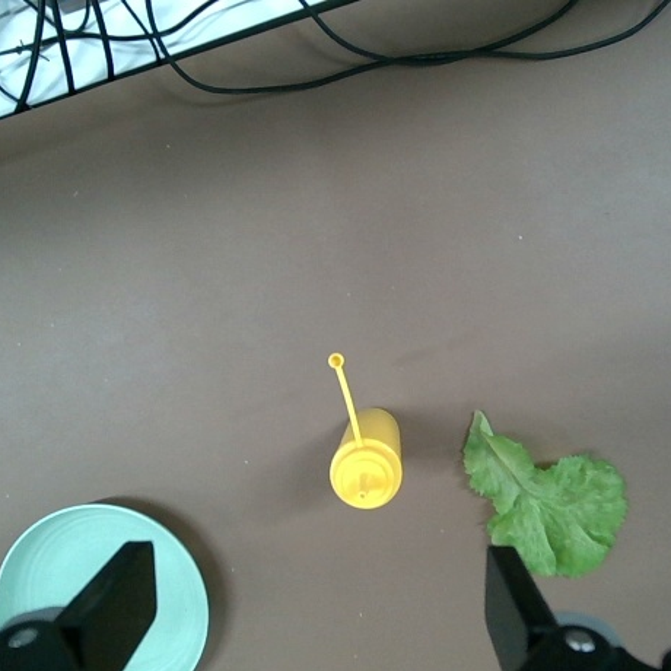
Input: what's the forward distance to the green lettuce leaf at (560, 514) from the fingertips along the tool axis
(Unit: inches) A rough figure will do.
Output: 12 in
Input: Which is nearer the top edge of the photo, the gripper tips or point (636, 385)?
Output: point (636, 385)
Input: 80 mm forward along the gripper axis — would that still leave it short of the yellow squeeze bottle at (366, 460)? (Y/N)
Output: Y
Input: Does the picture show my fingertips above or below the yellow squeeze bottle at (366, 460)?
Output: below
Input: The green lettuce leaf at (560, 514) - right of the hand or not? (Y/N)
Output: Y
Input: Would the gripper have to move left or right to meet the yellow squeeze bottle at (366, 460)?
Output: right
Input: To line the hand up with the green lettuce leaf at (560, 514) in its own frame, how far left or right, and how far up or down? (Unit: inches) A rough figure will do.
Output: right 7 in and down 5 in
